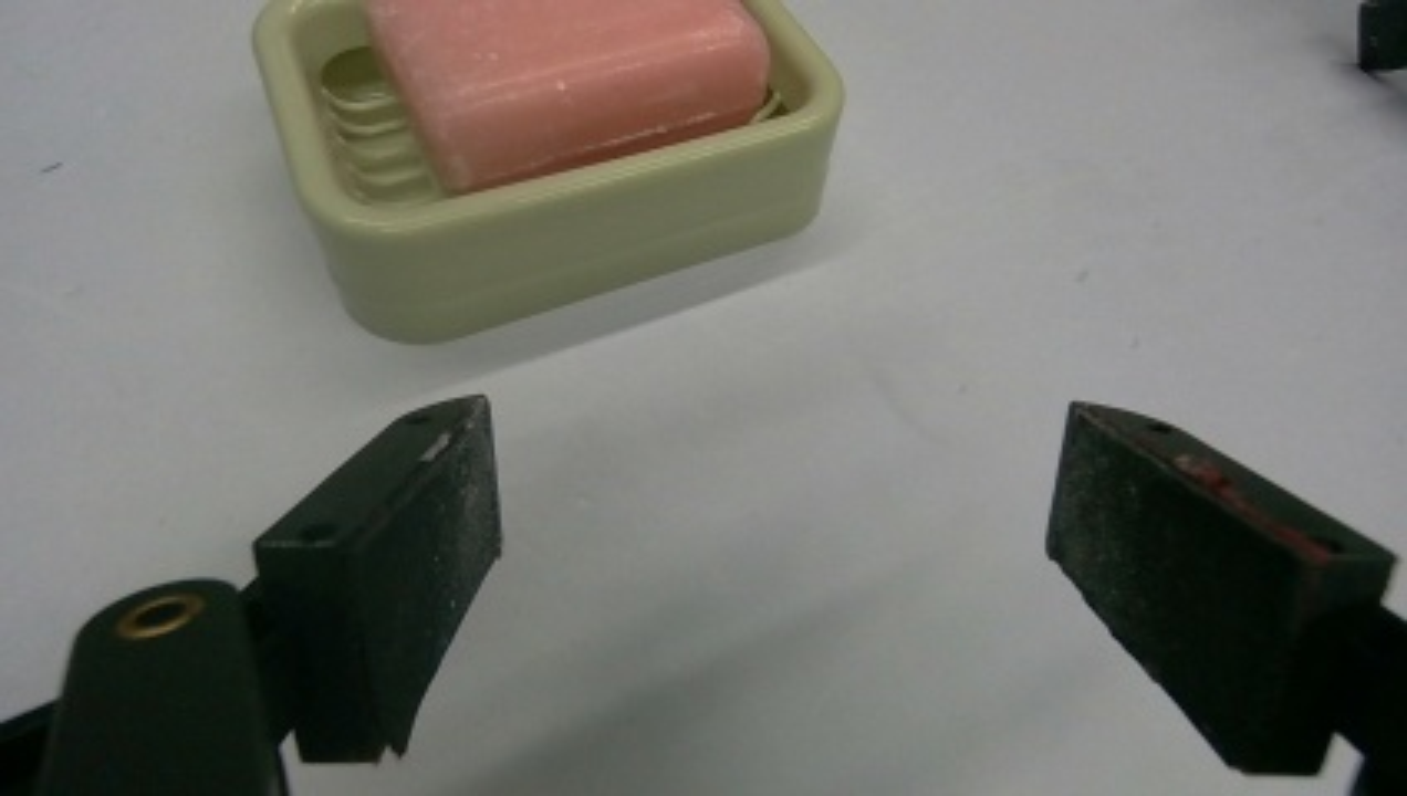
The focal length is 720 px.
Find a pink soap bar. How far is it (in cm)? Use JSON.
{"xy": [549, 87], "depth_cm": 14.1}
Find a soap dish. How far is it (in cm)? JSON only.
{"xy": [446, 263], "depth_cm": 14.3}
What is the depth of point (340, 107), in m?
0.168
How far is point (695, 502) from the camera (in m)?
0.147
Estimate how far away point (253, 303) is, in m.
0.160
